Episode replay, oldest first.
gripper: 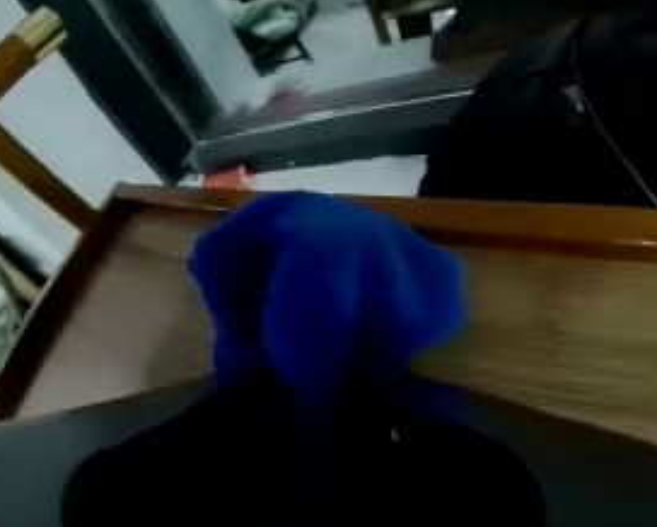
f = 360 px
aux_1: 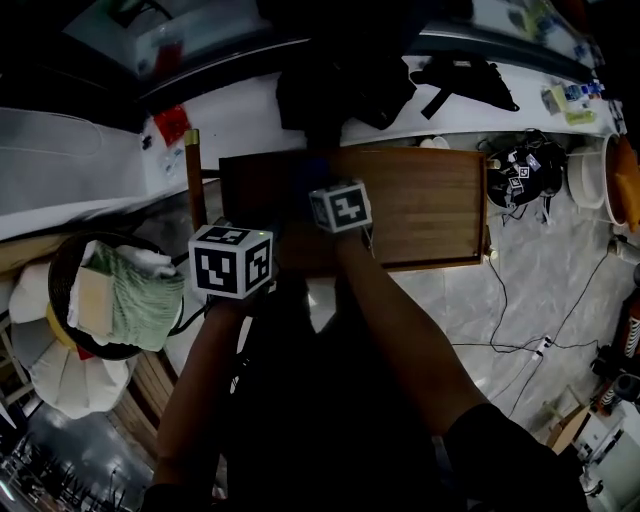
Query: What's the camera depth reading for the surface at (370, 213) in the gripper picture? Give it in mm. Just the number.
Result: 107
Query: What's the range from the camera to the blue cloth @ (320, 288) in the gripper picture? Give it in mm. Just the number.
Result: 99
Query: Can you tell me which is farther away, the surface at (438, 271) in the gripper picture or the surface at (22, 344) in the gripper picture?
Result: surface at (22, 344) in the gripper picture
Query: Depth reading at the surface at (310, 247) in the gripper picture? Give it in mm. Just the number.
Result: 99
